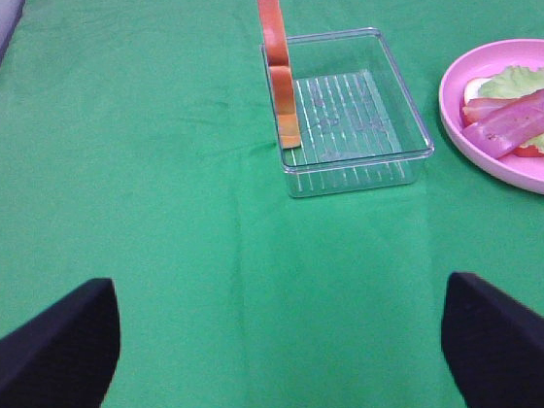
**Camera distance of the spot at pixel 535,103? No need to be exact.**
Depth: 17 in.

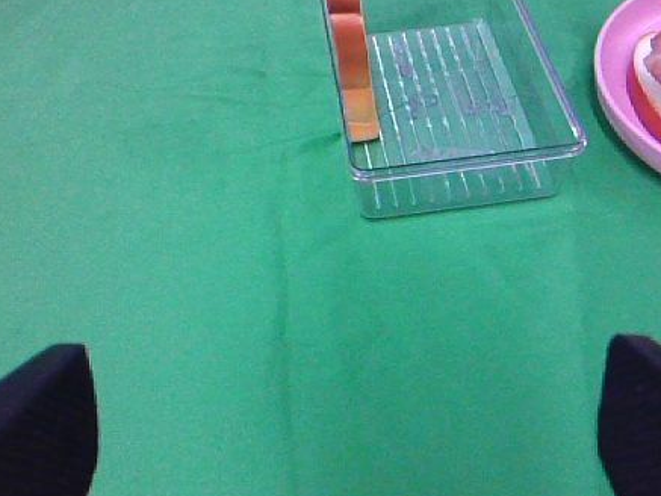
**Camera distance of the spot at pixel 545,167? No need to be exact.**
Depth: 18 in.

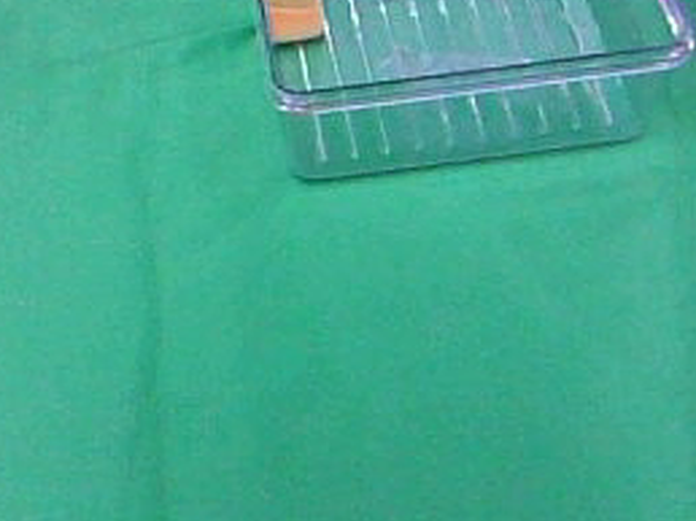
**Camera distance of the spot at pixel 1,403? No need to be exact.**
Depth: 16 in.

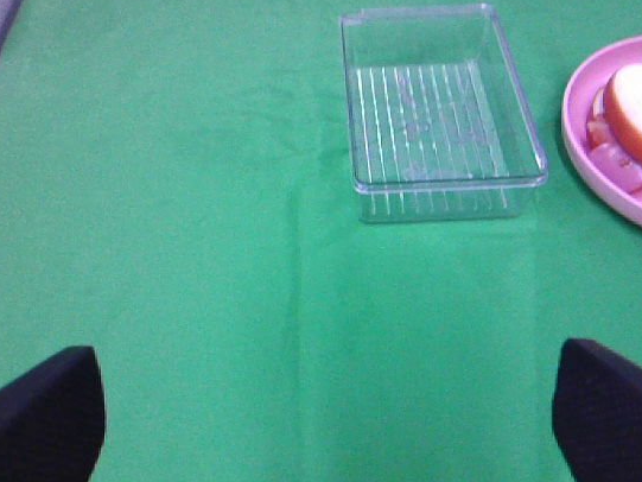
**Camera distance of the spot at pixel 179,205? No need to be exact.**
Depth: 18 in.

